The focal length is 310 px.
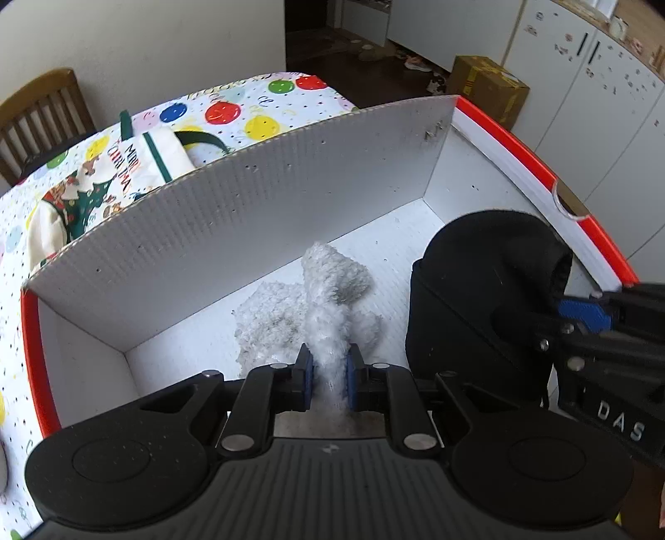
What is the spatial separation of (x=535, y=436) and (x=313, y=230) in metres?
0.18

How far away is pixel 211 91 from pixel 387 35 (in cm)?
225.4

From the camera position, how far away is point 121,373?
0.524ft

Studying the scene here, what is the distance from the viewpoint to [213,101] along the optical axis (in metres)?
0.33

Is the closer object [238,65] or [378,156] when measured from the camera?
[378,156]

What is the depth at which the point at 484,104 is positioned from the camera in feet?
4.14

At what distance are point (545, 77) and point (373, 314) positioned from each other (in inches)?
68.16

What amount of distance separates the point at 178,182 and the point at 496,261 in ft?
0.51

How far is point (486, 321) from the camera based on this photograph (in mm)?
145

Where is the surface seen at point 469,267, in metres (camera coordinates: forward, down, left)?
(0.151, -0.005, -0.073)

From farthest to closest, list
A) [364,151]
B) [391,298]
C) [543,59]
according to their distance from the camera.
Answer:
[543,59] → [391,298] → [364,151]

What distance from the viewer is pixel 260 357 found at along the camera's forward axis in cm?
16.4

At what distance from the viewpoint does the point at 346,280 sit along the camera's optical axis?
0.590 feet

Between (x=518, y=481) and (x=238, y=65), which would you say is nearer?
(x=518, y=481)

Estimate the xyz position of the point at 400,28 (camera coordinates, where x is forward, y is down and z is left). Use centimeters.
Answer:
(167.3, -179.4, -50.2)

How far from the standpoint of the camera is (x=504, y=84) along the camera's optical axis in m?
1.12

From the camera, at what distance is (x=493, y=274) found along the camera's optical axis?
141mm

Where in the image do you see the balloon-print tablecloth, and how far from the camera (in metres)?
(258,108), 0.320 metres
